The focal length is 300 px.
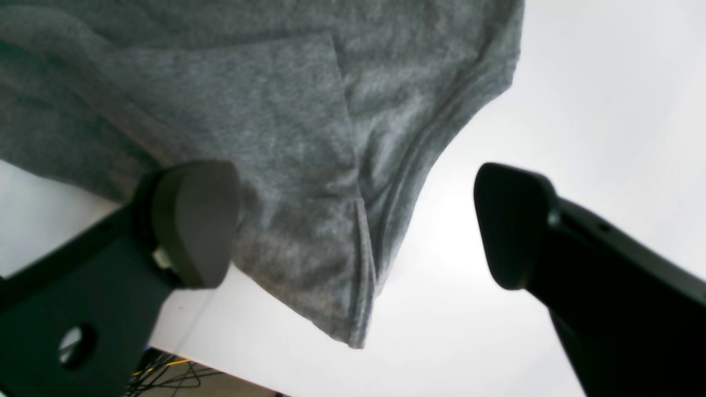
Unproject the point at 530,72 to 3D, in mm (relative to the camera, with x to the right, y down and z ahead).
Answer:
(117, -84, 200)

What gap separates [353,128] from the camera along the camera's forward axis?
19.7 cm

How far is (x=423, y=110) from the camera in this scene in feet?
0.65

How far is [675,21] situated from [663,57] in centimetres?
2.6

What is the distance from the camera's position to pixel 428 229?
0.21 metres

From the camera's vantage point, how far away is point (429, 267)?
0.710 feet

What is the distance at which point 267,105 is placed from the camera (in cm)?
19.3

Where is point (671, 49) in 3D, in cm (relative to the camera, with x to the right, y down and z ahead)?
(21.2, -10.0, 19.7)

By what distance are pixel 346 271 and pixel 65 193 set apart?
0.22m

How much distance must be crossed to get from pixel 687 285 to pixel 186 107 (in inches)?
8.93

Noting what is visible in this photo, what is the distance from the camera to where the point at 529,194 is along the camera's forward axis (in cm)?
6.8

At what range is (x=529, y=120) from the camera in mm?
202

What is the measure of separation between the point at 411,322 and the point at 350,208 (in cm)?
9.5

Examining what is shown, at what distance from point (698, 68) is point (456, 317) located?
0.769ft

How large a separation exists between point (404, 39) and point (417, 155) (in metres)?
0.07

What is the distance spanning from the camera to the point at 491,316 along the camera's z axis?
0.707 ft

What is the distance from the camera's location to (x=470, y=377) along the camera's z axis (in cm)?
21.8

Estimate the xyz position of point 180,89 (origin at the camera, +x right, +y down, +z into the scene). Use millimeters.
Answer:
(-109, -69, 189)
